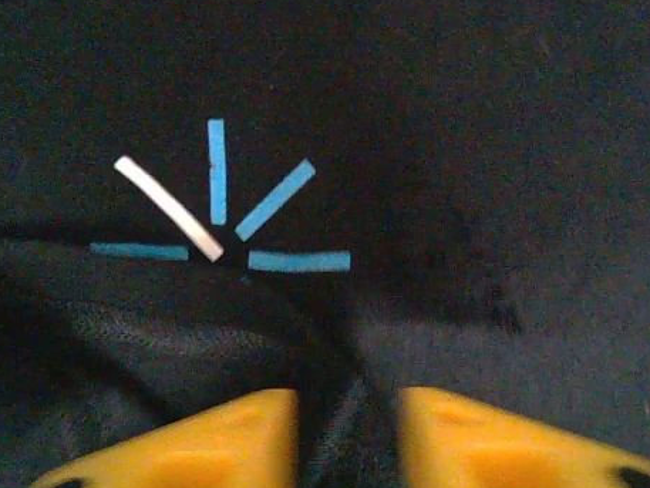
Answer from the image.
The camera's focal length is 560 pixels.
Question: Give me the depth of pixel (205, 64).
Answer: 10.5 centimetres

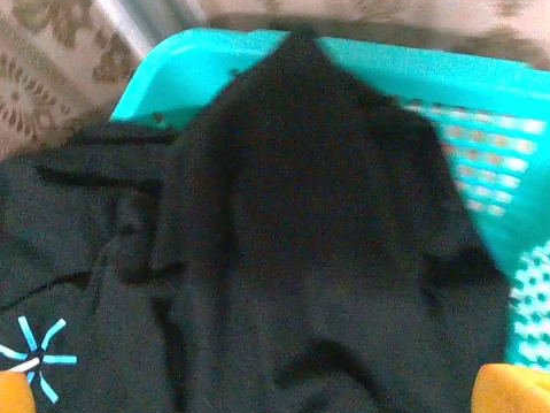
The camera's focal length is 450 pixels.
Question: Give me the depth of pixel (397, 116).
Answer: 21.2 centimetres

